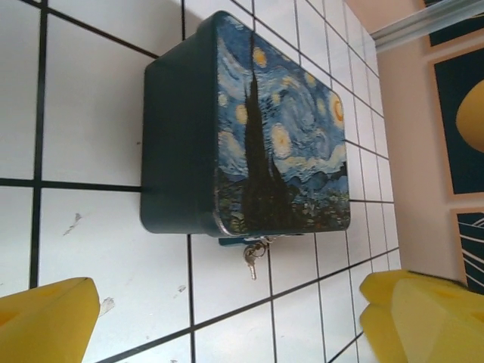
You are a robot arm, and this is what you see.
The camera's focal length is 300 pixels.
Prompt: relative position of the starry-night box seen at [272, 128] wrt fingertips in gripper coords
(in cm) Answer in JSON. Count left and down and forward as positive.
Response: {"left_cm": -1.8, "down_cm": -1.8, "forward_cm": 11.9}

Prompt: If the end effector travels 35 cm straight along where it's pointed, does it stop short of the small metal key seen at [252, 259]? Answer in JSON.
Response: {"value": false}

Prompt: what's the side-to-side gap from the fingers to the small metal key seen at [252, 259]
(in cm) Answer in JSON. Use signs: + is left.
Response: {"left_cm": -0.8}

